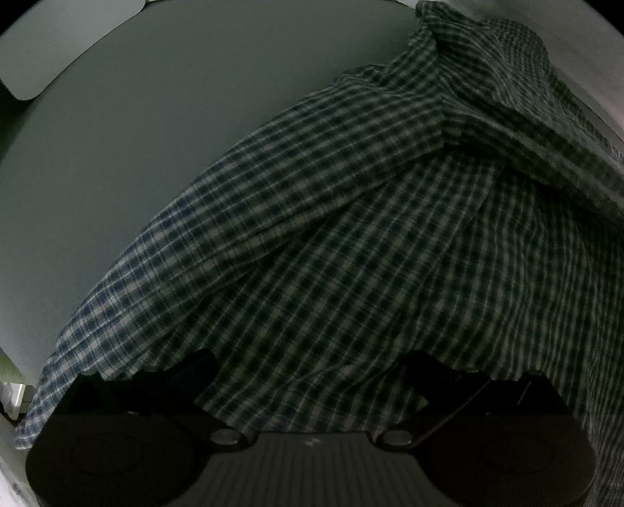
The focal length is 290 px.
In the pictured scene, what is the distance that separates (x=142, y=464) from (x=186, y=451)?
0.038 feet

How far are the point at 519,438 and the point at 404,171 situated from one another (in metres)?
0.18

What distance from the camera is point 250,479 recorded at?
0.152ft

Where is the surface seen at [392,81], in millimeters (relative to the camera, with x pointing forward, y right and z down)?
(201, 67, -157)

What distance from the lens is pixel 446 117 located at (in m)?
0.18

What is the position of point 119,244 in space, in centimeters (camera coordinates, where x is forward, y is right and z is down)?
(15.8, -12.7, -1.5)

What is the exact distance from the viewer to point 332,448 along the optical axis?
0.06 metres

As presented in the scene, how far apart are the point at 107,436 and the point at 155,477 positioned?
0.80 inches

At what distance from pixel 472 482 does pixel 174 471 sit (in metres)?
0.06

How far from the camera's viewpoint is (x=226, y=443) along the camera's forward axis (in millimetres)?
58

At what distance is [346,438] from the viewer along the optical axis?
0.196 ft

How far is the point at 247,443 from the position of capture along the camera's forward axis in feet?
0.20

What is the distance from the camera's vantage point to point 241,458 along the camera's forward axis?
0.05 meters

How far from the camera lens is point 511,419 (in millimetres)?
57
